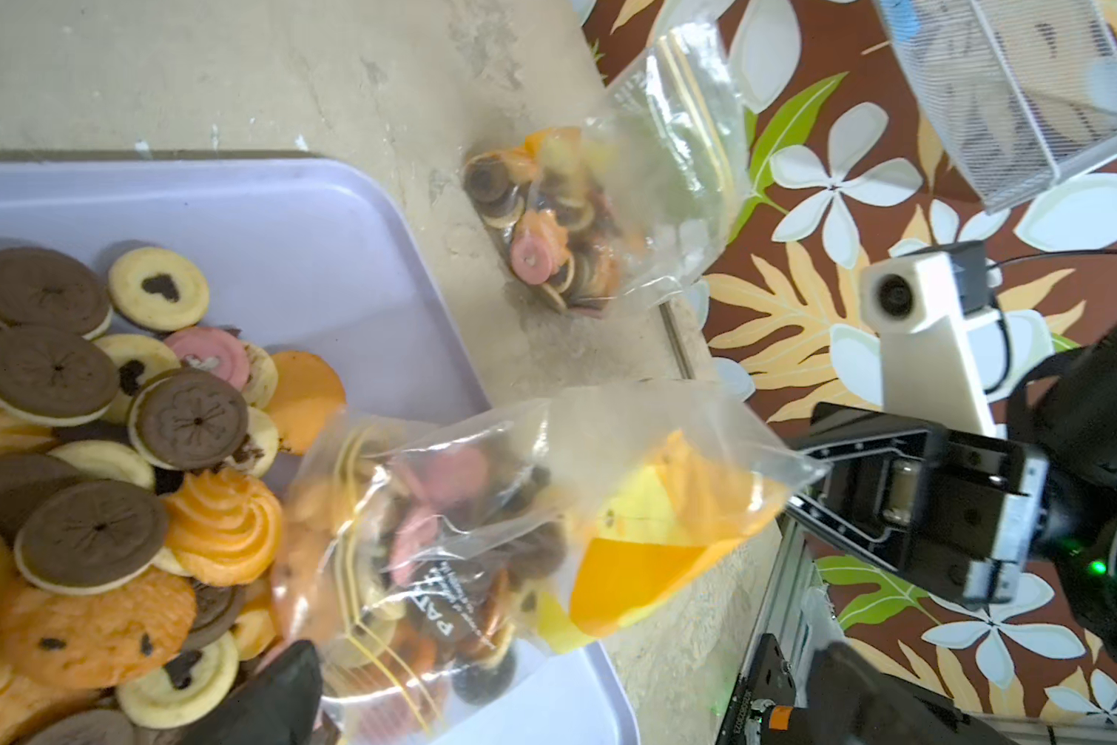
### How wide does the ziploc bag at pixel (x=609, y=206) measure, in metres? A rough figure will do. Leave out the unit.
0.17

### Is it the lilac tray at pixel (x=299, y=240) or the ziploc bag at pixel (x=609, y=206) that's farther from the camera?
ziploc bag

